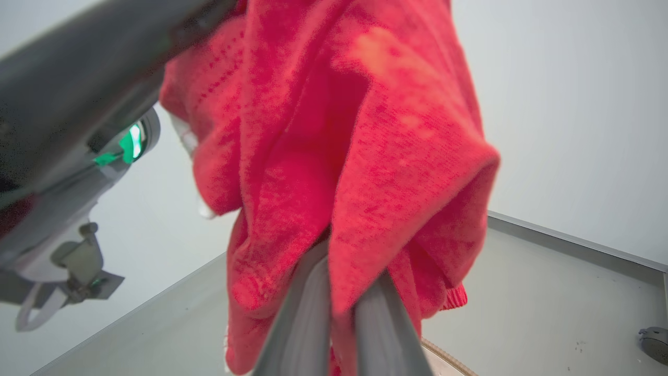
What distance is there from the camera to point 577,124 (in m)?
0.520

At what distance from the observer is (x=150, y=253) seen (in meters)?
0.642

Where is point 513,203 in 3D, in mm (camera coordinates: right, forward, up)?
(491, 687, -46)

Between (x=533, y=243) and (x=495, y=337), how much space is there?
0.335 m

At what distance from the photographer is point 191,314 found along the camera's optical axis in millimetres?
661

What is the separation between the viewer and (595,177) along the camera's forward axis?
1.764ft

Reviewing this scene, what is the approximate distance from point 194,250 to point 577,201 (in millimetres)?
981

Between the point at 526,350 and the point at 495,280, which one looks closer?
the point at 526,350

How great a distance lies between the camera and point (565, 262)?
0.649 metres

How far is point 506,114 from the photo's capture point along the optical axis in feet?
1.989

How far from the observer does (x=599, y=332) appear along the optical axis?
1.633 feet

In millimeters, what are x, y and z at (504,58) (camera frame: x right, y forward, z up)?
(381, 557, 285)

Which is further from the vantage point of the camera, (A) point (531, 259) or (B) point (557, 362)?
(A) point (531, 259)

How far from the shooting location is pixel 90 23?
2.49 inches

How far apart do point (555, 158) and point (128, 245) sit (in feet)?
3.343

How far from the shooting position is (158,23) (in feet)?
0.227

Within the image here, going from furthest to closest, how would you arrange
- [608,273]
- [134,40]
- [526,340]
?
[608,273]
[526,340]
[134,40]

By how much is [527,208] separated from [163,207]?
936 millimetres

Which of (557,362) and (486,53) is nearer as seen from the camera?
(557,362)

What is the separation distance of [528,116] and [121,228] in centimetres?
96.7

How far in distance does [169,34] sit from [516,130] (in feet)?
2.393

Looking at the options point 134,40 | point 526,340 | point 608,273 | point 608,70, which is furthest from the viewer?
point 608,273

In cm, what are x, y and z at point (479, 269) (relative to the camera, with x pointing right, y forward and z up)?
(39.0, 67.6, -22.1)
